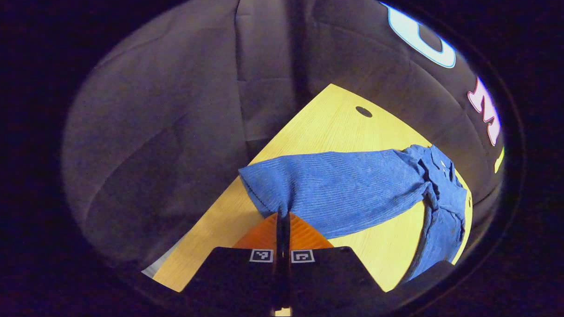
camera-to-point (229,89) distance	19.5 inches.
point (352,210) depth (from camera)	7.2 inches.
camera range to point (233,132)	25.6 inches.
point (288,136) to point (352,210) dist	7.4 inches.
